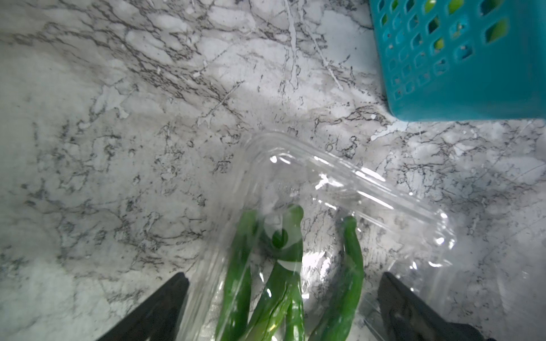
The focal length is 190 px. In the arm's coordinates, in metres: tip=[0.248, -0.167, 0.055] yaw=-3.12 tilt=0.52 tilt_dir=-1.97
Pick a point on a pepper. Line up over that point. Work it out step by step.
Pepper: pixel (241, 272)
Going straight down, the gripper lands at: (263, 245)
Error right in the picture ~ -0.016 m
Error up in the picture ~ -0.012 m
Picture right, in the arm's axes = (cos(yaw), sin(yaw)) = (cos(-3.12), sin(-3.12)) = (-1.000, -0.022)
Picture up, in the arm's axes = (-sin(yaw), cos(yaw)) = (0.022, -1.000)
Move = error right * picture right + error up * picture up = -0.016 * (-1.000, -0.022) + (-0.012) * (0.022, -1.000) = (0.016, 0.012) m
Target = tip + move = (0.248, -0.167) + (0.016, 0.012) = (0.264, -0.155) m
Distance to move = sqrt(0.016**2 + 0.012**2) = 0.02000 m
Lined up already (within 0.02 m)? 0.02000 >= 0.02, so no
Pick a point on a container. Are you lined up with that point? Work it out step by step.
Container: pixel (283, 173)
Going straight down, the gripper lands at: (263, 245)
Error right in the picture ~ 0.015 m
Error up in the picture ~ 0.050 m
Picture right, in the arm's axes = (cos(yaw), sin(yaw)) = (cos(-3.12), sin(-3.12)) = (-1.000, -0.022)
Picture up, in the arm's axes = (-sin(yaw), cos(yaw)) = (0.022, -1.000)
Move = error right * picture right + error up * picture up = 0.015 * (-1.000, -0.022) + 0.050 * (0.022, -1.000) = (-0.014, -0.050) m
Target = tip + move = (0.248, -0.167) + (-0.014, -0.050) = (0.234, -0.217) m
Distance to move = sqrt((-0.014)**2 + (-0.050)**2) = 0.052 m
Lined up (within 0.02 m)? 0.052 >= 0.02, so no
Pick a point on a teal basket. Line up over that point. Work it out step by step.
Teal basket: pixel (463, 51)
Going straight down, the gripper lands at: (263, 245)
Error right in the picture ~ 0.092 m
Error up in the picture ~ 0.108 m
Picture right, in the arm's axes = (cos(yaw), sin(yaw)) = (cos(-3.12), sin(-3.12)) = (-1.000, -0.022)
Picture up, in the arm's axes = (-sin(yaw), cos(yaw)) = (0.022, -1.000)
Move = error right * picture right + error up * picture up = 0.092 * (-1.000, -0.022) + 0.108 * (0.022, -1.000) = (-0.090, -0.110) m
Target = tip + move = (0.248, -0.167) + (-0.090, -0.110) = (0.158, -0.277) m
Distance to move = sqrt((-0.090)**2 + (-0.110)**2) = 0.142 m
Lined up already (within 0.02 m)? 0.142 >= 0.02, so no
